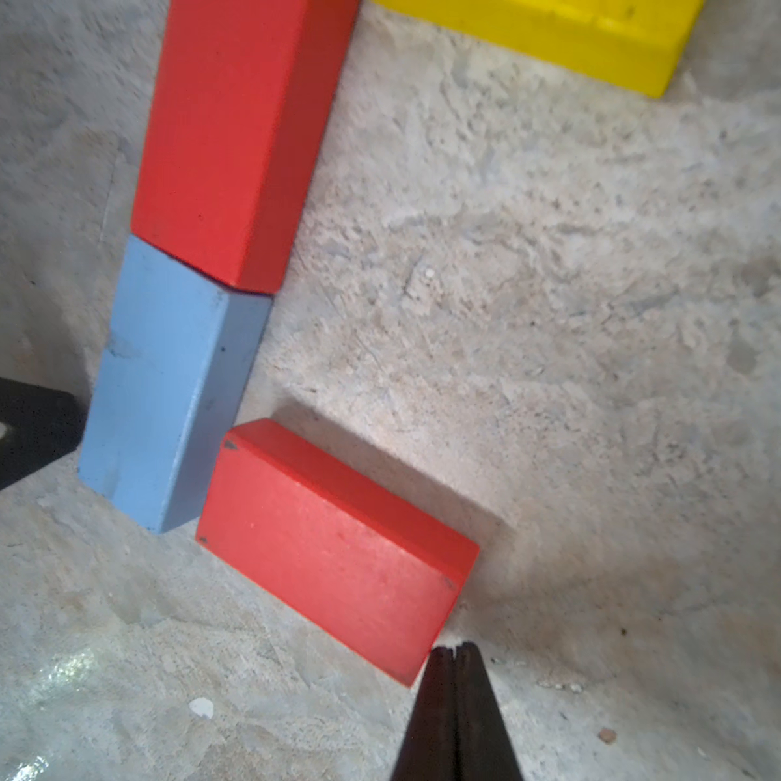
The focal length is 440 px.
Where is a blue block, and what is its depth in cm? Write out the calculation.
Position in the image: (161, 398)
Edge pixels: (123, 512), (200, 274)
Size in pixels = sqrt((200 - 123)^2 + (512 - 274)^2) = 250 px
Real size: about 6.1 cm
Depth = focal length * real size / size in pixels = 440 * 6.1 / 250 = 10.7 cm
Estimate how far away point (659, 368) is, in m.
0.08
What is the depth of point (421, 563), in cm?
8.6
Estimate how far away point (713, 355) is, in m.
0.08
